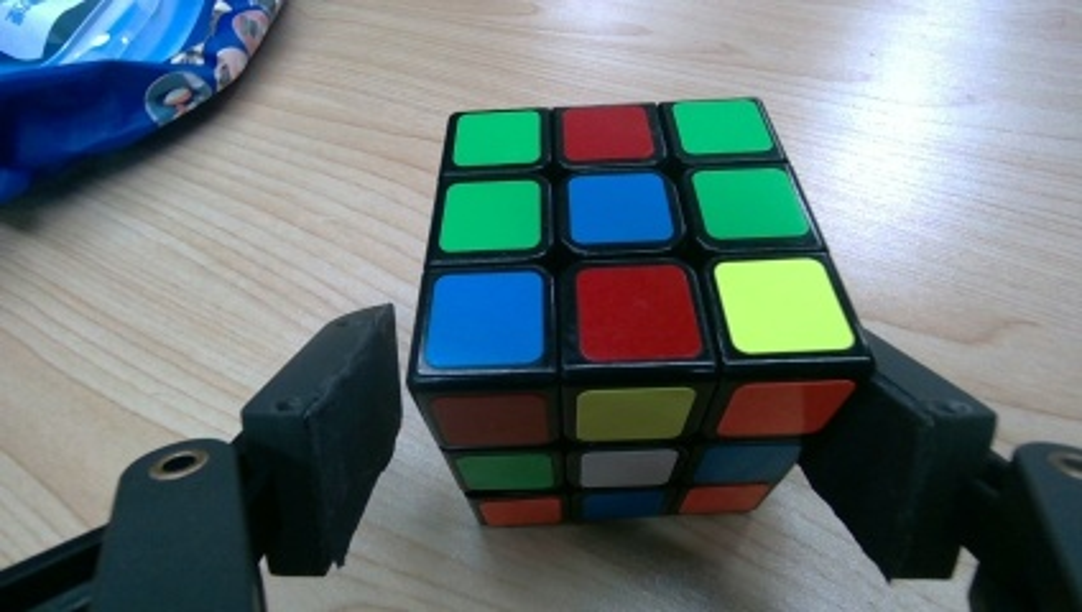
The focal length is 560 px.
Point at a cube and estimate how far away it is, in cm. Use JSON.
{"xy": [626, 218], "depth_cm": 7.3}
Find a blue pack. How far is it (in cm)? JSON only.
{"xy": [116, 65], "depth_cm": 16.9}
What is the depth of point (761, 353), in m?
0.061
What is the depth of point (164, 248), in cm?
16.2
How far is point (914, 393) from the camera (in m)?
0.062
